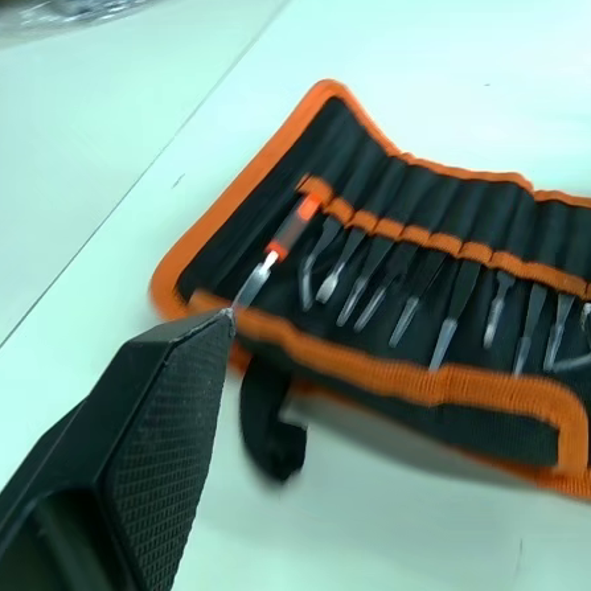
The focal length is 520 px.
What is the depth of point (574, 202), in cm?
28.7
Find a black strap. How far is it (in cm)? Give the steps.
Location: (275, 444)
Endpoints: (252, 357), (286, 480)
Size in pixels = sqrt((286 - 252)^2 + (480 - 357)^2) = 128 px
Actual size ≈ 5.0 cm
Depth = focal length * actual size / size in pixels = 520 * 5.0 / 128 = 20.3 cm
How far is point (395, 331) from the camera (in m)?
0.226
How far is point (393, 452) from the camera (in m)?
0.196
